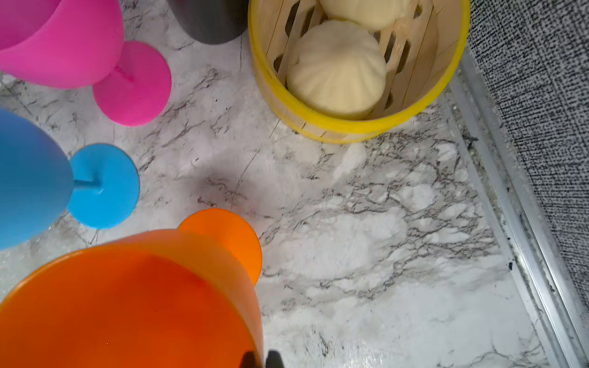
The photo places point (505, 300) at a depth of 12.1 inches.
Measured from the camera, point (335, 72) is 9.0 inches away.
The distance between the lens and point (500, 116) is 14.1 inches.
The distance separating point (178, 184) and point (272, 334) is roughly 6.2 inches.
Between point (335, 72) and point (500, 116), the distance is 8.9 inches.
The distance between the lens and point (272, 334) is 11.4 inches.
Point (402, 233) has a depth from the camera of 11.9 inches.
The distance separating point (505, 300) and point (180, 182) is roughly 12.5 inches.
